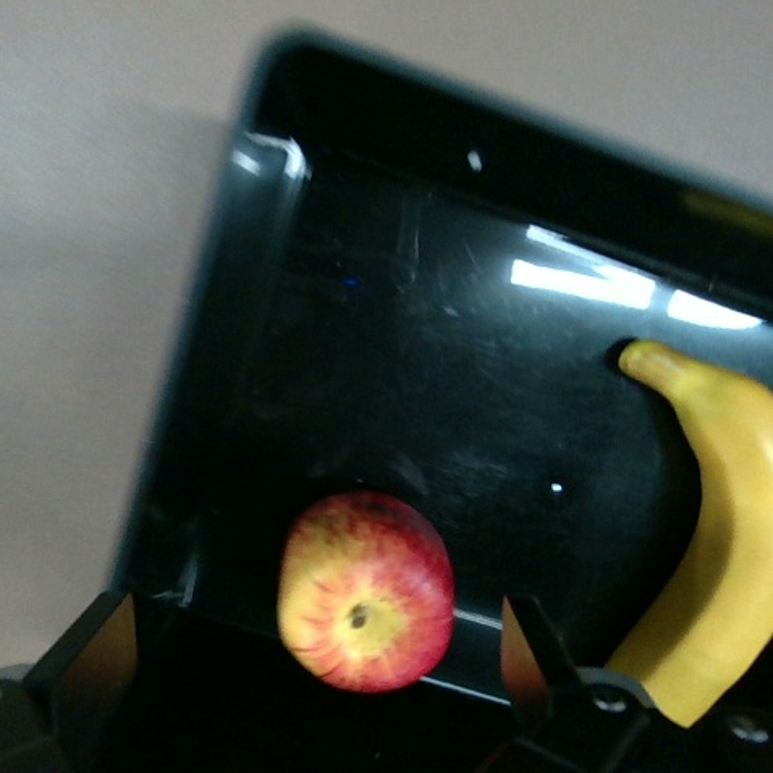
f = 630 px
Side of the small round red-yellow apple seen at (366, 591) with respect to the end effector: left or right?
right
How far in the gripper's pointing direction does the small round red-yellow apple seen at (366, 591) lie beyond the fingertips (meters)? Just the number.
0.057
